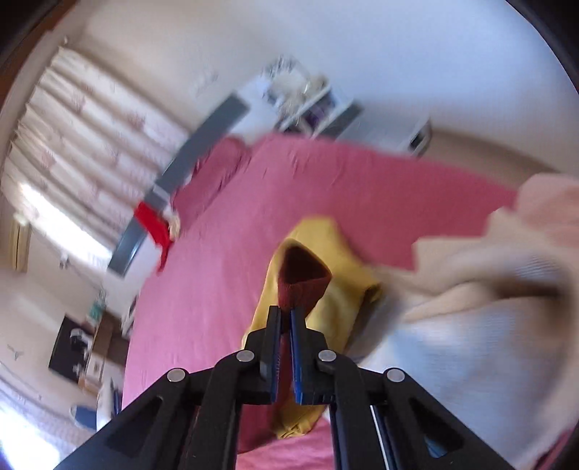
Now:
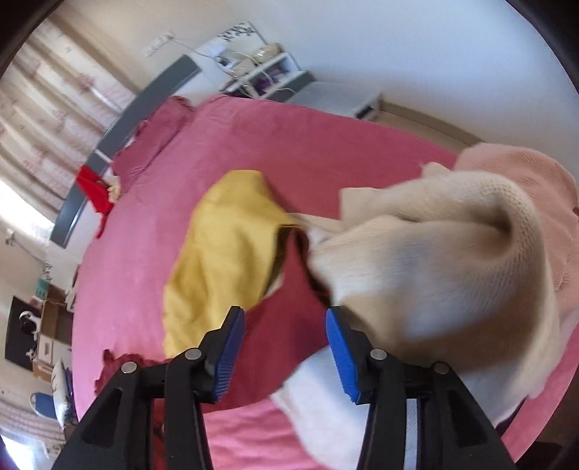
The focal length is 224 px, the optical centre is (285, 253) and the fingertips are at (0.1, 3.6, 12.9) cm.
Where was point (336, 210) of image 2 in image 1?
[412, 261]
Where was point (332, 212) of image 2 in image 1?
[408, 263]
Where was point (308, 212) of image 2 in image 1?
[385, 264]
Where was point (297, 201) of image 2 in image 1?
[373, 252]
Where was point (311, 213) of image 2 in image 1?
[388, 265]
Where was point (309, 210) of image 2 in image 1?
[385, 261]
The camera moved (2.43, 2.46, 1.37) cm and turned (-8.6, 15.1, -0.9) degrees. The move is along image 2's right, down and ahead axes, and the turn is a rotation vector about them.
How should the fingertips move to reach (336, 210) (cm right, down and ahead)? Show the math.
Match in image 1: (412, 261)
Lens distortion: too large to triangulate
Estimated depth ≈ 26.3 cm
Right of the camera ≈ 6.2 cm
Down from the camera ≈ -5.2 cm
Offset = (right, down, depth) - fingertips = (6.2, -5.2, 26.3) - (0.1, 3.6, 12.9) = (6.1, -8.8, 13.4) cm
Between the fingers? no
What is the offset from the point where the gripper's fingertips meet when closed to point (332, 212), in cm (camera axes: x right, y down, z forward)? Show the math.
Match in image 1: (408, 263)
Lens distortion: too large to triangulate
Estimated depth ≈ 26.5 cm
Right of the camera ≈ 5.7 cm
Down from the camera ≈ -5.0 cm
Offset = (right, down, depth) - fingertips = (5.7, -5.0, 26.5) - (0.1, 3.6, 12.9) = (5.6, -8.6, 13.6) cm
Between the fingers? no
